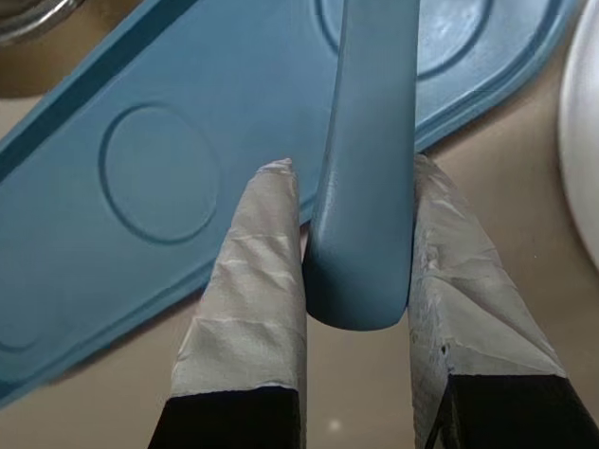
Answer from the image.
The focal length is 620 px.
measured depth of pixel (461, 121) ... 0.258 metres
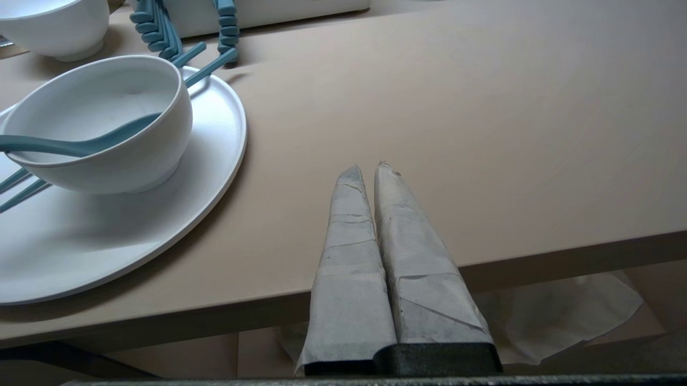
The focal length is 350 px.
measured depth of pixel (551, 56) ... 0.321 metres
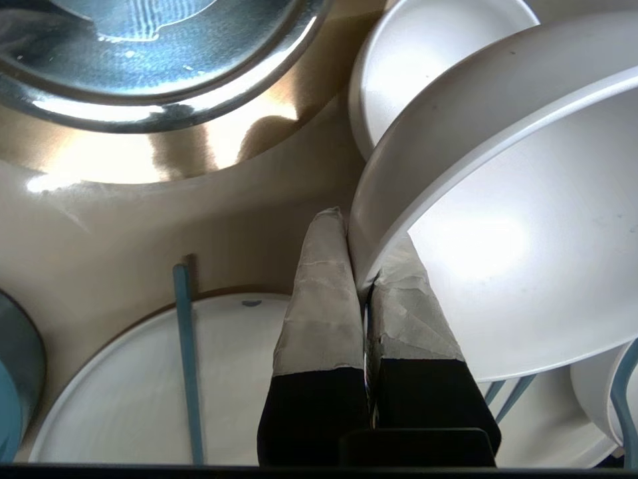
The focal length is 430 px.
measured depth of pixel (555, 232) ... 0.177 metres
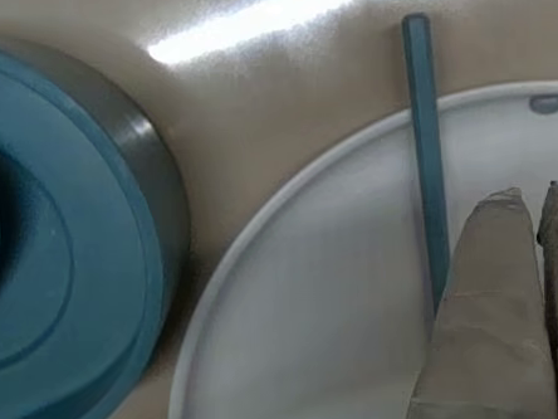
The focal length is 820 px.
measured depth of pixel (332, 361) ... 0.273 metres
